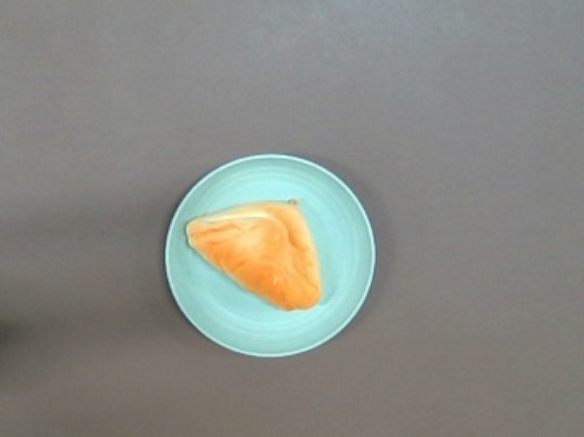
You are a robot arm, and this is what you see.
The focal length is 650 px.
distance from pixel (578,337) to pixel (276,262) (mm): 328
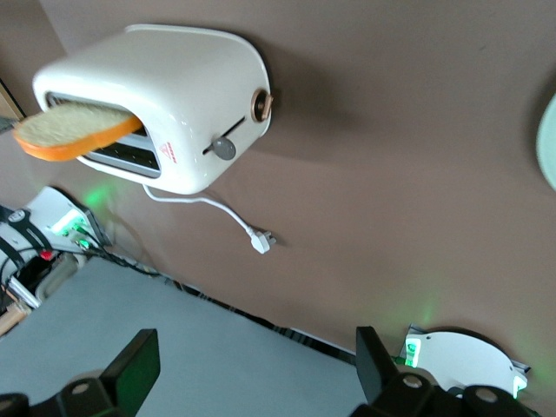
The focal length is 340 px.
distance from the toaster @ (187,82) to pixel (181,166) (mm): 79
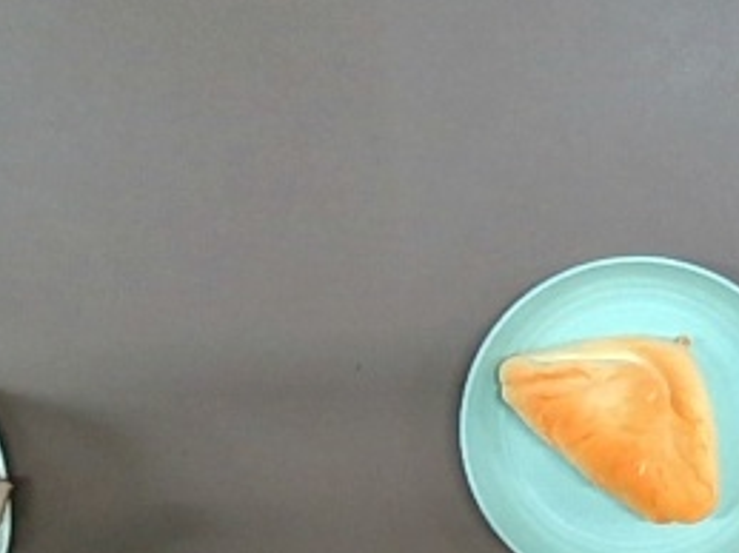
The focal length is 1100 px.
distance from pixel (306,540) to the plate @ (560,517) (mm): 156
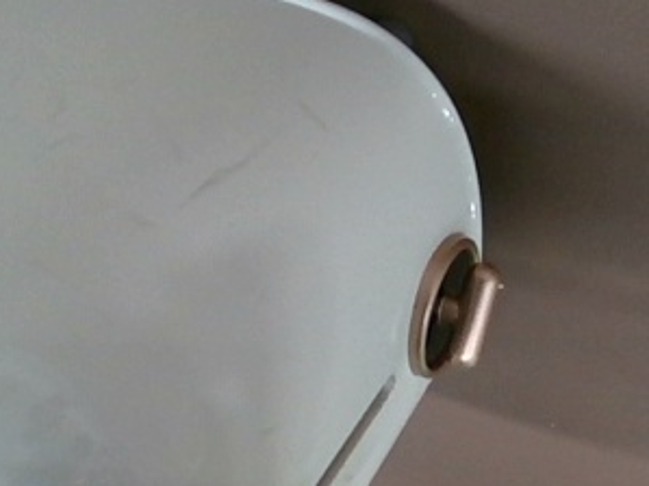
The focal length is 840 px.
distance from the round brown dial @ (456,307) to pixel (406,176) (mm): 41
